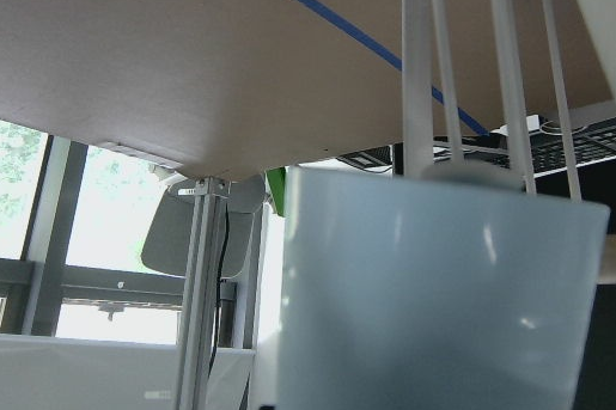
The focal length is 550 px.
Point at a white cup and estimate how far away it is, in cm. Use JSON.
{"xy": [437, 297], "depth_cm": 10.2}
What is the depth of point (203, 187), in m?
0.719
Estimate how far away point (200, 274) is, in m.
0.681
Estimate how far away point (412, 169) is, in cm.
19.8
